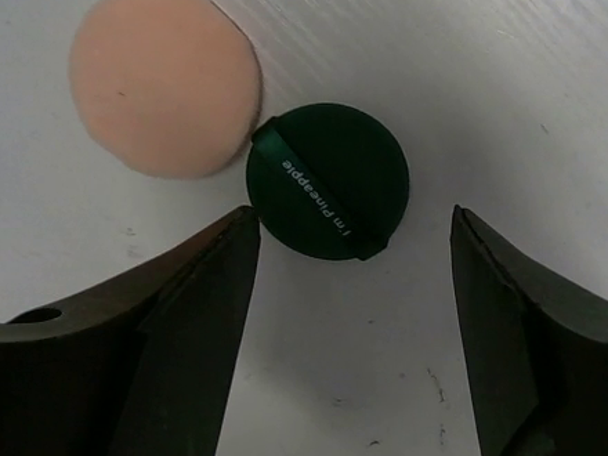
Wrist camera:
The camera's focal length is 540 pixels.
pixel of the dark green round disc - 329,180
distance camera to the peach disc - 0.162m
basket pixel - not in this picture
